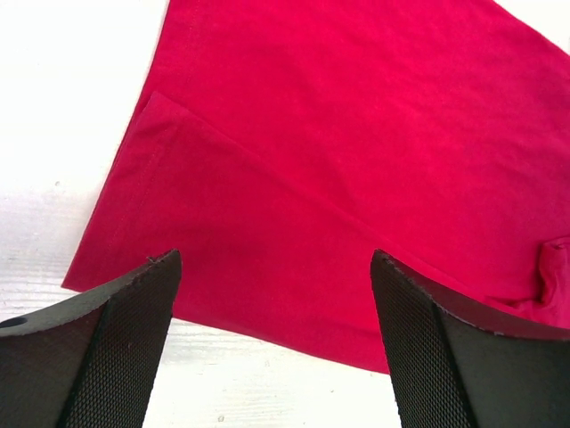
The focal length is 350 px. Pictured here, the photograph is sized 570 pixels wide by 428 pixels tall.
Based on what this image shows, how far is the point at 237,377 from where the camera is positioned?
9.34 inches

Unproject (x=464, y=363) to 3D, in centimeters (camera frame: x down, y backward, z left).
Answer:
(3.0, -7.1, -3.6)

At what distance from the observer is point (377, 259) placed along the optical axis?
14.1 centimetres

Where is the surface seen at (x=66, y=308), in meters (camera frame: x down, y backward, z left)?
(0.023, -0.087, 0.057)

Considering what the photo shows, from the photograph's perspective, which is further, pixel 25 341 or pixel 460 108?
pixel 460 108

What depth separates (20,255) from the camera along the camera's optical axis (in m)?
0.190

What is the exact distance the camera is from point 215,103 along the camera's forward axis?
0.222m

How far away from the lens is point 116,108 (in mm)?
203

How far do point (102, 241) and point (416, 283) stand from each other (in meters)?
0.177

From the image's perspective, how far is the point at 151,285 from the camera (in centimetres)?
11.8

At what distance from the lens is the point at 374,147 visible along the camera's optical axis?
26.7 centimetres

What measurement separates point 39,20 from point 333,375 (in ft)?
0.967

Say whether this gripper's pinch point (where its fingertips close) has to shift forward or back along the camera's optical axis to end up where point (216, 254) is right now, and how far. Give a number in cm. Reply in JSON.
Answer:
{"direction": "forward", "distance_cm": 7.8}

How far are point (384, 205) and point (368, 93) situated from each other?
8.7 cm

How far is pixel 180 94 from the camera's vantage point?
0.703 feet

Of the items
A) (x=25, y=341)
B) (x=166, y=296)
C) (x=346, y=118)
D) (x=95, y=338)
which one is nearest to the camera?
(x=25, y=341)

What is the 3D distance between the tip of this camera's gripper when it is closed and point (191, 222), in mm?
92

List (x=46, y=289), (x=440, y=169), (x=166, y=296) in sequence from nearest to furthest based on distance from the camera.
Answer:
(x=166, y=296) → (x=46, y=289) → (x=440, y=169)

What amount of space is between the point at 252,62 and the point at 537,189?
11.71 inches

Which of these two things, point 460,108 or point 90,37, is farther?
point 460,108

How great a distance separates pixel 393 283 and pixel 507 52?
304 mm

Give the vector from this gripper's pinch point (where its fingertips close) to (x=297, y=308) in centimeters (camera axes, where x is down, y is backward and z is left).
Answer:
(4.1, -10.0, -1.3)

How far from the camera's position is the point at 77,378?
0.077 meters

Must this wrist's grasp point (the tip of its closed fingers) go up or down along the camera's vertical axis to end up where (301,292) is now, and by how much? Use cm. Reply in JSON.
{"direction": "down", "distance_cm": 3.0}

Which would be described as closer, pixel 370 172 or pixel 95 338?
pixel 95 338

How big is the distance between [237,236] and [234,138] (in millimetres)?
64

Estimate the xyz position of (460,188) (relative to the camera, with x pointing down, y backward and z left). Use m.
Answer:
(-0.025, -0.300, -0.148)
